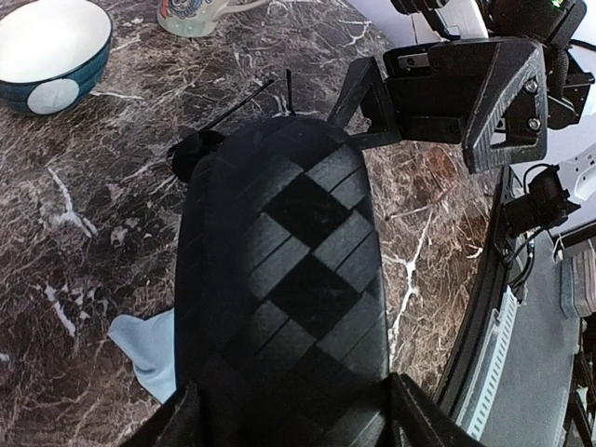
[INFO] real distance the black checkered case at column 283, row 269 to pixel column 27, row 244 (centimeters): 20.7
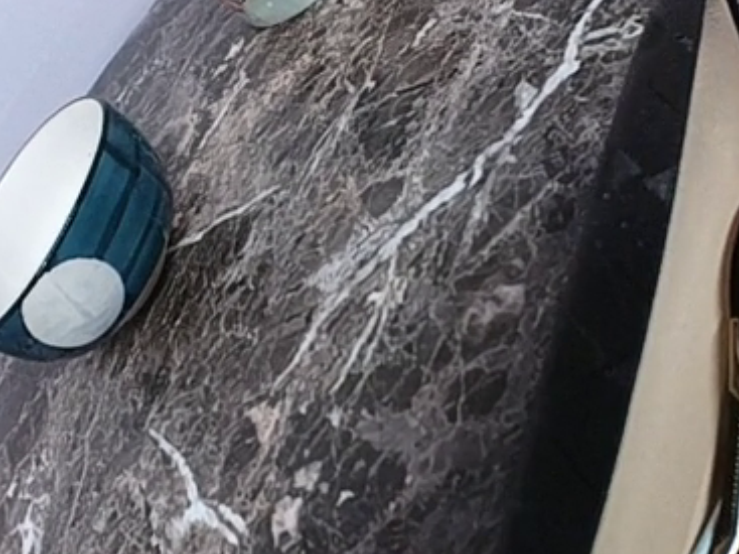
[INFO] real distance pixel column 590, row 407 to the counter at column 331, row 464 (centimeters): 13.6
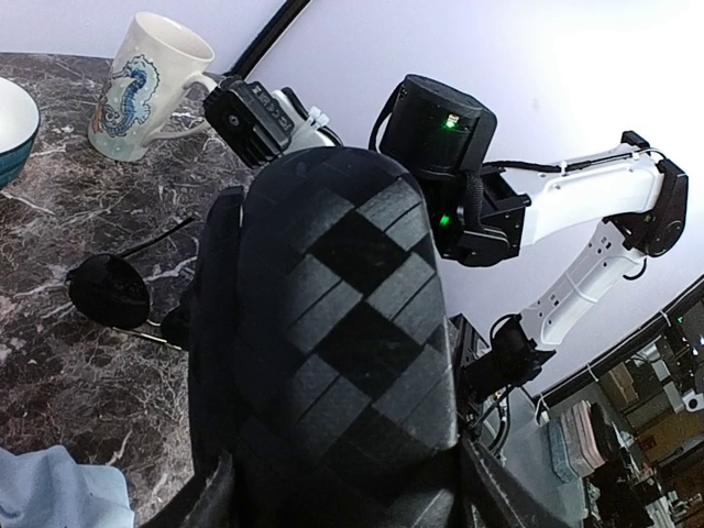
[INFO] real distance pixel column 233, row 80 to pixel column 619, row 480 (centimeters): 362.4
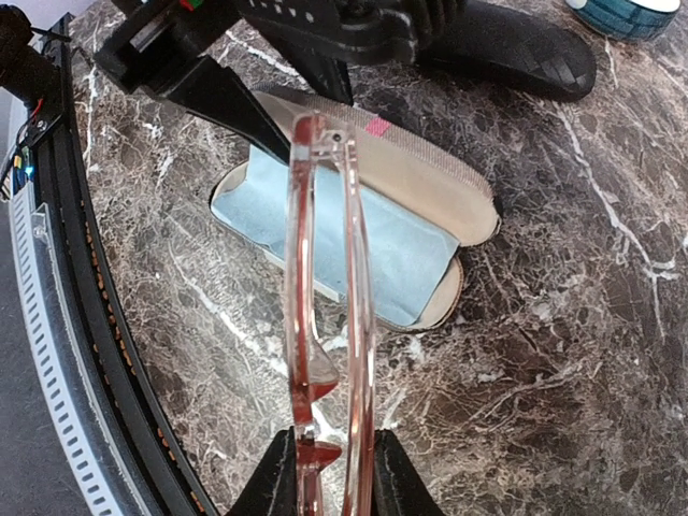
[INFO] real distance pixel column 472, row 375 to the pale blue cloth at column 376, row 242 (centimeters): 9.4
